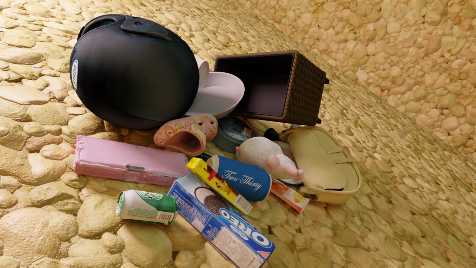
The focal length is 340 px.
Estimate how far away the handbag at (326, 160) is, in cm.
95.4
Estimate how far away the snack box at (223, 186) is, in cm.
68.5
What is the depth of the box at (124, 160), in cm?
69.8
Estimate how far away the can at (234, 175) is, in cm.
77.4
